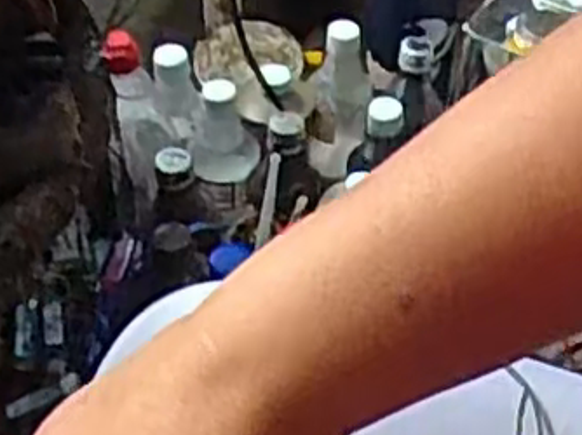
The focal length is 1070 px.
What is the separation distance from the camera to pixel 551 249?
0.269m

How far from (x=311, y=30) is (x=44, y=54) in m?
0.590

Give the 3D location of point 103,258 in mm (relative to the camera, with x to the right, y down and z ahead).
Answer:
(-163, 36, 959)

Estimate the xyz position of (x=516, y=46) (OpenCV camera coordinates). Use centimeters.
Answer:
(19.2, -14.7, 90.2)

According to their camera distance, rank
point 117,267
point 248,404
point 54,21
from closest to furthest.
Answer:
point 248,404, point 54,21, point 117,267

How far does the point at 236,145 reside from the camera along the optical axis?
962 mm

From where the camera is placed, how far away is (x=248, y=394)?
0.267 m

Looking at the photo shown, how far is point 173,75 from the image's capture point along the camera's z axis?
949 mm

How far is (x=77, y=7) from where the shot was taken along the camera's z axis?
0.784m

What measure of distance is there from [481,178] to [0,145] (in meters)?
0.461

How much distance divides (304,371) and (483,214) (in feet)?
0.195

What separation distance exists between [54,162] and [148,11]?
2.088 feet

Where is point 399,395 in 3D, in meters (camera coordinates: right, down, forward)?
(0.028, 0.047, 0.279)

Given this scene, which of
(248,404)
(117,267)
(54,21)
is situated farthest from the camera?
(117,267)

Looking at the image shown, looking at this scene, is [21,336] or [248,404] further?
[21,336]

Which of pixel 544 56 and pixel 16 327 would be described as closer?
pixel 544 56

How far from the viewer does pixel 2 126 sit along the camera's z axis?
0.669 metres

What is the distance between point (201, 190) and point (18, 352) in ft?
0.676

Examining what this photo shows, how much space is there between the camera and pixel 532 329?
28.5 cm

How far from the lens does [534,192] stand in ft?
0.877

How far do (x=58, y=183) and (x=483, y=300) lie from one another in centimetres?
46.2

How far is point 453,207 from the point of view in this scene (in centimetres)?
27.1

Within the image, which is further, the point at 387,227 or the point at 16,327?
the point at 16,327
